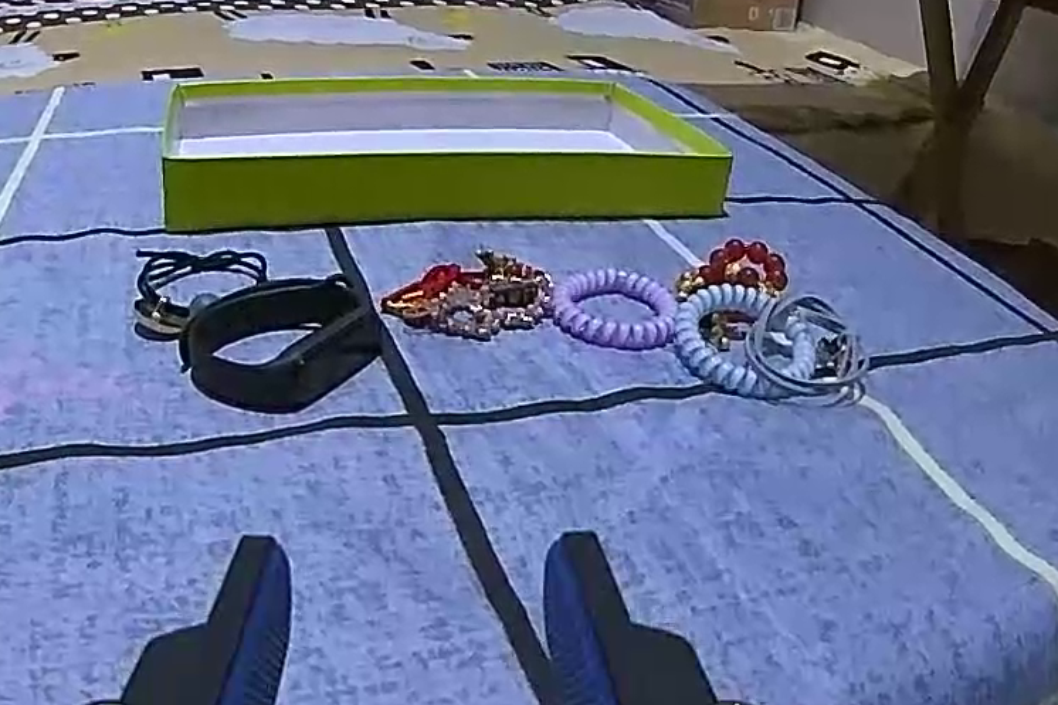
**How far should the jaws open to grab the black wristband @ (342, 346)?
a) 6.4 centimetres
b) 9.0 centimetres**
a

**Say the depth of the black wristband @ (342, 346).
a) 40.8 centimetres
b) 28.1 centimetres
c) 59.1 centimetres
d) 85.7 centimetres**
b

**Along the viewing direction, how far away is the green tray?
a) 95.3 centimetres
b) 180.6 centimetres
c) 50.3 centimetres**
c

